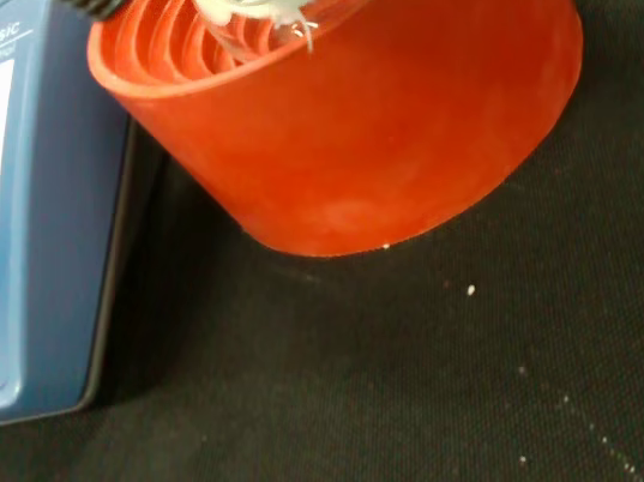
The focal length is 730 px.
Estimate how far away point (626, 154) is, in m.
0.131
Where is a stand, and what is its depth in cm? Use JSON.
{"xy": [357, 110], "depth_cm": 12.2}
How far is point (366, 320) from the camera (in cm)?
13.5
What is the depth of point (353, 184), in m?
0.133
